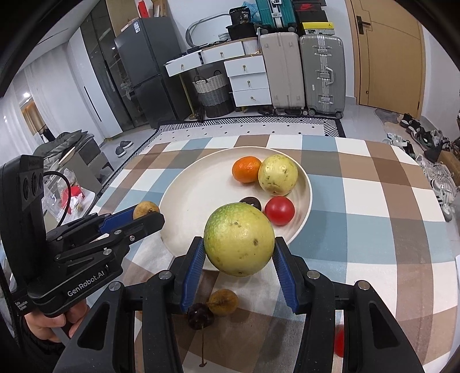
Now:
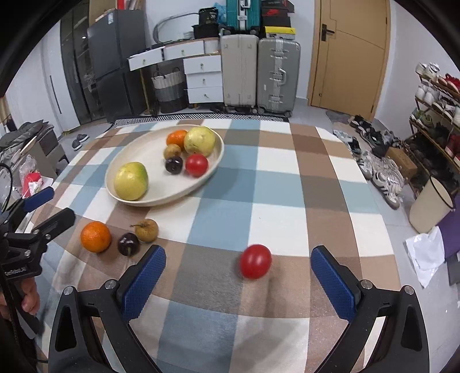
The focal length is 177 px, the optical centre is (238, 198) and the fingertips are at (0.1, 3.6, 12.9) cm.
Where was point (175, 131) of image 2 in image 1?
[243, 158]
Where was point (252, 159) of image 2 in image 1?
[339, 195]
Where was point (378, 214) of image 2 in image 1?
[453, 261]
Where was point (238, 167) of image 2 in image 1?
[325, 208]
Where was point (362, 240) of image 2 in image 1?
[437, 294]
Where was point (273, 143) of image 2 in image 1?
[356, 172]
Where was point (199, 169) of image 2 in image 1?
[285, 217]
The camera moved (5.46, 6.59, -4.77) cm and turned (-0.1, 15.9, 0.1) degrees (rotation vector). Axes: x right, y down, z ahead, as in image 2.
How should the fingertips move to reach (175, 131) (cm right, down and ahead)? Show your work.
In image 1: (243, 158)
Lens distortion: too large to triangulate
Depth by eye ≈ 29.8 cm
Right of the camera ≈ -11.7 cm
Down from the camera ≈ -12.5 cm
From the fingertips = (right, down, depth) - fingertips = (-11.7, -12.5, 29.8) - (0.1, 3.6, 12.9) = (-11.8, -16.1, 16.9) cm
Between the fingers? no
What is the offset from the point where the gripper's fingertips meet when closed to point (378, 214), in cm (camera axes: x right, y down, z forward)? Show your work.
In image 1: (453, 261)
Lens distortion: too large to triangulate
Depth by eye ≈ 22.0 cm
Right of the camera ≈ 22.9 cm
Down from the camera ≈ 2.6 cm
From the fingertips = (right, down, depth) - fingertips = (22.9, 2.6, 22.0) - (0.1, 3.6, 12.9) = (22.8, -1.0, 9.1) cm
Between the fingers? no
